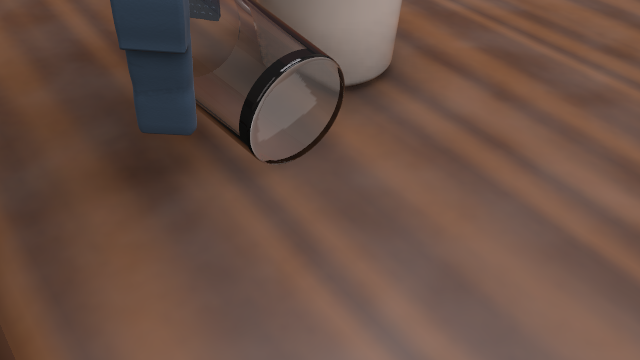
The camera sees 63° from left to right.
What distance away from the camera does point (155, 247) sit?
0.22 metres

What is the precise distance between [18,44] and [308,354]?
0.28 meters

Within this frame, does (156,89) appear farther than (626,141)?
No

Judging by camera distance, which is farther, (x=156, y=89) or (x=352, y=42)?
(x=352, y=42)

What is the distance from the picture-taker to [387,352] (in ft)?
0.61

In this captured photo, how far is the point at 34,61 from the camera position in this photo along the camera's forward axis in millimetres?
321

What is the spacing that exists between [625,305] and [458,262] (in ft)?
0.21

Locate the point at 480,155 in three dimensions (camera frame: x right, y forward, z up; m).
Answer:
(0.084, 0.273, 0.013)

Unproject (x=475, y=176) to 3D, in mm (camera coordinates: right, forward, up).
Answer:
(77, 260, 2)

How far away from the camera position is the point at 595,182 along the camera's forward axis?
261 millimetres

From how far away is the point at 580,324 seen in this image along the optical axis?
0.654ft

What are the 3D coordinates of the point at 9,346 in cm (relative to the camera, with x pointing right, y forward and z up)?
(-11.0, 18.6, -5.9)

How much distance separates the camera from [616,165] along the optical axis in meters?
0.27

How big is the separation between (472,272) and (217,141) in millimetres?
141

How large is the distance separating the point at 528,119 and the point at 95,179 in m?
0.23

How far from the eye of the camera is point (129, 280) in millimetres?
205

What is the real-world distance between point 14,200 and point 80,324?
3.11 inches

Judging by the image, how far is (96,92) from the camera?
0.30 meters

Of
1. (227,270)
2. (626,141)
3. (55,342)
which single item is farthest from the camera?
(626,141)

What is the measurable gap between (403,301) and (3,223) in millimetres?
171

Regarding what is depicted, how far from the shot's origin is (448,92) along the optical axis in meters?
0.32

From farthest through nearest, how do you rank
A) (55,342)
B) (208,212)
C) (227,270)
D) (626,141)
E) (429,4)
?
1. (429,4)
2. (626,141)
3. (208,212)
4. (227,270)
5. (55,342)

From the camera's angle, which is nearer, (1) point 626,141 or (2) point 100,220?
(2) point 100,220
